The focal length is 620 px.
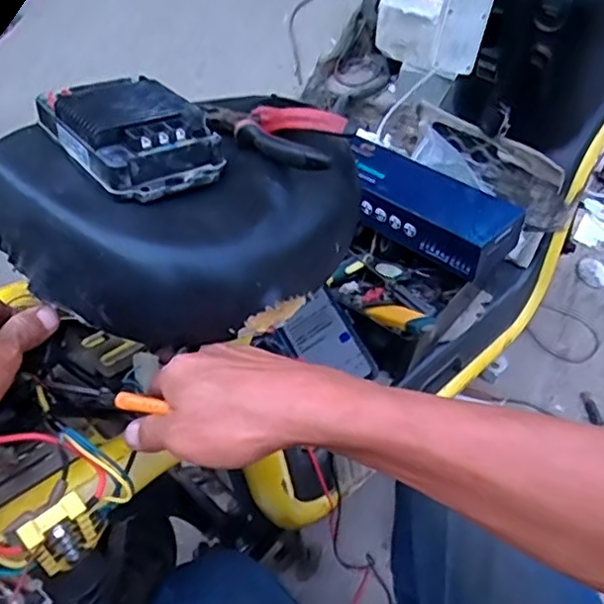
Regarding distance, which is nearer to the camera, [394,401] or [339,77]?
[394,401]

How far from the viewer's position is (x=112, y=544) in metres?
0.623

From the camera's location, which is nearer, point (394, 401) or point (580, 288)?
point (394, 401)

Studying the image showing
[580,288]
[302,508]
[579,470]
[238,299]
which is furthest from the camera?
[580,288]

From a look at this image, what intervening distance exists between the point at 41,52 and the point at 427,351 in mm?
1705

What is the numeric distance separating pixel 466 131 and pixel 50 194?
0.660m

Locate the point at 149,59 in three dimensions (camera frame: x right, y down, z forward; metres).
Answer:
(-0.485, -0.767, 1.974)

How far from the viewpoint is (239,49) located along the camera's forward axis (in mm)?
1902

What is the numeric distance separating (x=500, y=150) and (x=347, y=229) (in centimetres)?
47.5

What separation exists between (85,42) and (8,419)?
177.8 cm

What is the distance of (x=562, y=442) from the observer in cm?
33.0

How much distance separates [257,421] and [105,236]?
0.159 metres

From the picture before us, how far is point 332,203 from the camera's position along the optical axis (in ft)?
1.633

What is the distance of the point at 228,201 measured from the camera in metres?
0.447

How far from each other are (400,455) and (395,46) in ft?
5.189

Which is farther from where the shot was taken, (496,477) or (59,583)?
(59,583)

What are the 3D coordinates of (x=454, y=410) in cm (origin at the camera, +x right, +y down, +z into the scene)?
(8.5, 6.0, 34.7)

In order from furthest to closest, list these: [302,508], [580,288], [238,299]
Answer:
1. [580,288]
2. [302,508]
3. [238,299]

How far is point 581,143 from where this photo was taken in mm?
883

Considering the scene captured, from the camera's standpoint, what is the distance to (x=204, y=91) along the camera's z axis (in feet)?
6.377

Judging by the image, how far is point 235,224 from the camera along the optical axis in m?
0.433

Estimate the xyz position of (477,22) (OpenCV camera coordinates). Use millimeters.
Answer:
(221, -352, 784)

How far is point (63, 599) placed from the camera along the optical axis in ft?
1.527
